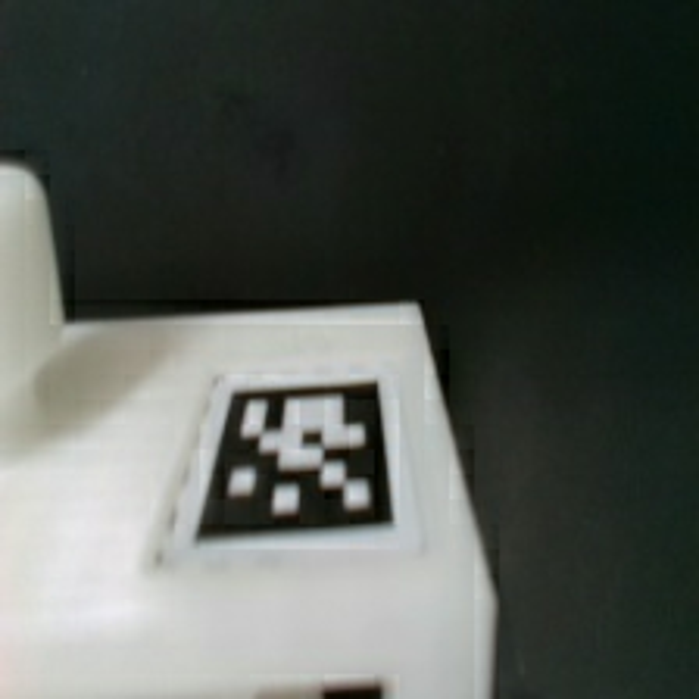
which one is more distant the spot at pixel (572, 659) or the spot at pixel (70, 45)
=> It would be the spot at pixel (572, 659).
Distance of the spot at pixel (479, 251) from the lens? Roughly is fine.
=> Roughly 9 centimeters.
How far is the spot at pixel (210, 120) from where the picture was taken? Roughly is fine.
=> 9 centimeters.
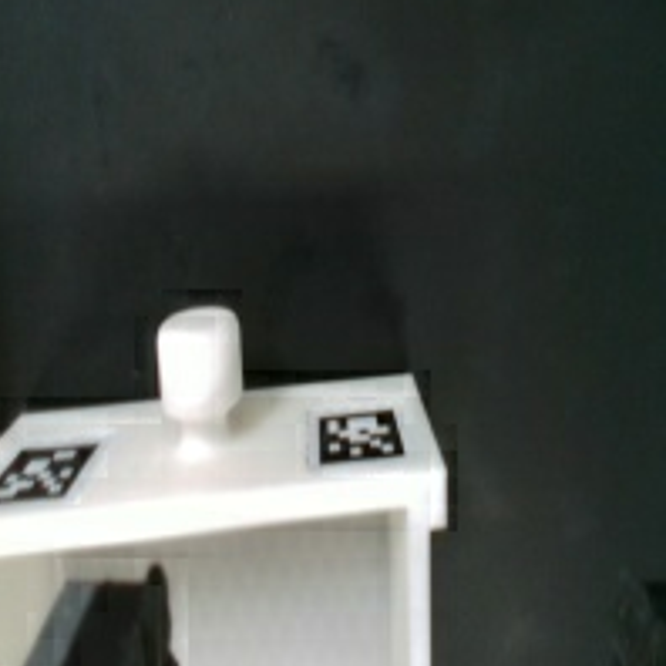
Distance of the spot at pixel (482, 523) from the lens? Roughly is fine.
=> Roughly 17 centimeters.
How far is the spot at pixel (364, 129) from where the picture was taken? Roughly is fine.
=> 15 centimeters.
